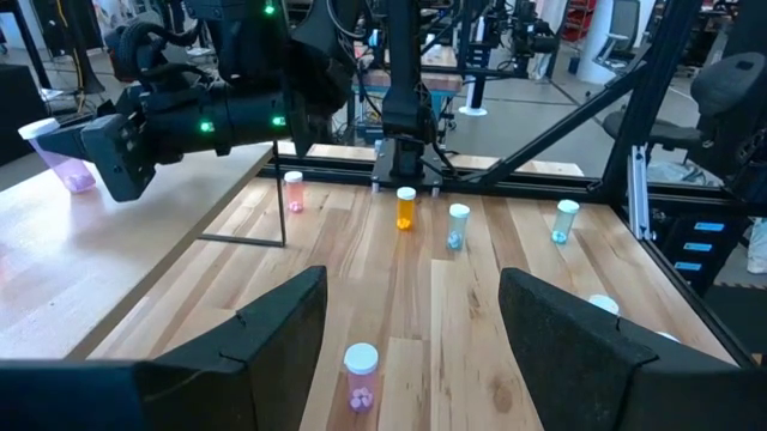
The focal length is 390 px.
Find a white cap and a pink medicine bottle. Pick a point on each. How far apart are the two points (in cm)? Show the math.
White cap: at (361, 358), depth ≈ 31.7 cm
Pink medicine bottle: at (294, 177), depth ≈ 61.0 cm
Difference in the image plane ≈ 21.8 cm
Depth difference = 61.0 − 31.7 = 29.3 cm
Total distance = √(difference in the image plane² + depth difference²) = √(21.8² + 29.3²) = 36.5 cm
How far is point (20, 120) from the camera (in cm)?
277.3
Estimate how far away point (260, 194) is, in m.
0.681
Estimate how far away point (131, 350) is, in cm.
38.9
